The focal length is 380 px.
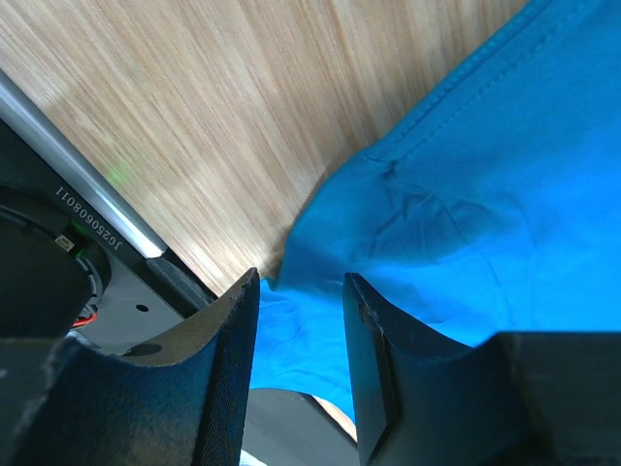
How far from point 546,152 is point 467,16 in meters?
0.047

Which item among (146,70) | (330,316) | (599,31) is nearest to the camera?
(599,31)

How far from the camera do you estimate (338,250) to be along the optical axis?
151 millimetres

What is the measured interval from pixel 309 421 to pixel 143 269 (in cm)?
18.1

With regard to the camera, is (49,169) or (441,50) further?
(49,169)

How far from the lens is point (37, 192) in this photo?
0.140m

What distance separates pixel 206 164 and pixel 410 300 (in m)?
0.101

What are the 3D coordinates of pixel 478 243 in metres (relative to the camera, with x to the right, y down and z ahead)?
(0.060, 0.003, 0.136)

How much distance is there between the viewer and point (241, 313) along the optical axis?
0.346 feet

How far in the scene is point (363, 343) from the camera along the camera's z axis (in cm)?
9.5

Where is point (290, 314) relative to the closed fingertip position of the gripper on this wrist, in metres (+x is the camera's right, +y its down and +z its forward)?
(-0.007, 0.020, 0.034)

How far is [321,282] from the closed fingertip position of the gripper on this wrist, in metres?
0.016

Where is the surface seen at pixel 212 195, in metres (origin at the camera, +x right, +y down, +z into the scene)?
(-0.037, -0.015, 0.141)

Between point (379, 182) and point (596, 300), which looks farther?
point (596, 300)

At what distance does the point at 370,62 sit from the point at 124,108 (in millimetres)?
77

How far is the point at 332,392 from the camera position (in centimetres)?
23.7

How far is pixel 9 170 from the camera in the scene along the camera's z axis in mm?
134

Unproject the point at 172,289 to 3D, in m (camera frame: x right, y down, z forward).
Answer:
(-0.068, 0.027, 0.186)

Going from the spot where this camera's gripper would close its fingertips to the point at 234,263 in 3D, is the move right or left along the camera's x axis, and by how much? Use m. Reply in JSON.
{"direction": "left", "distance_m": 0.031}

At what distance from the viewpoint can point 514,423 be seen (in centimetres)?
3.5

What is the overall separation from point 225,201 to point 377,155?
6.0cm

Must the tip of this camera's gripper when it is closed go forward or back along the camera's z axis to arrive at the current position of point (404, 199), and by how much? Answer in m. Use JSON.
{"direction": "back", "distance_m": 0.018}

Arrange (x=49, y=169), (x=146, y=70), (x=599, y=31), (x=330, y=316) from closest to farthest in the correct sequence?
1. (x=599, y=31)
2. (x=146, y=70)
3. (x=49, y=169)
4. (x=330, y=316)

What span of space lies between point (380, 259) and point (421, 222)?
2.2cm

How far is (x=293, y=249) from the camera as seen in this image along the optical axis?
153 mm

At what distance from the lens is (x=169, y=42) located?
10.3cm
